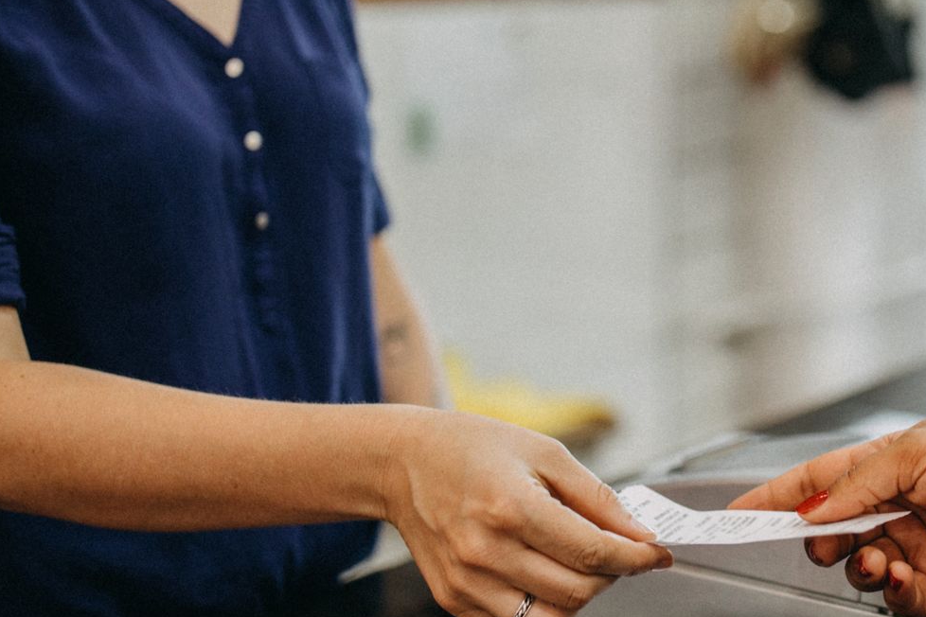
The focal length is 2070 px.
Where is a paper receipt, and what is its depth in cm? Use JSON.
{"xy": [730, 522], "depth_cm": 101.3}
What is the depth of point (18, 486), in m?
1.08
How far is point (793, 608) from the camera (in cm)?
108.9
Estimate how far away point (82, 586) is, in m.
1.20
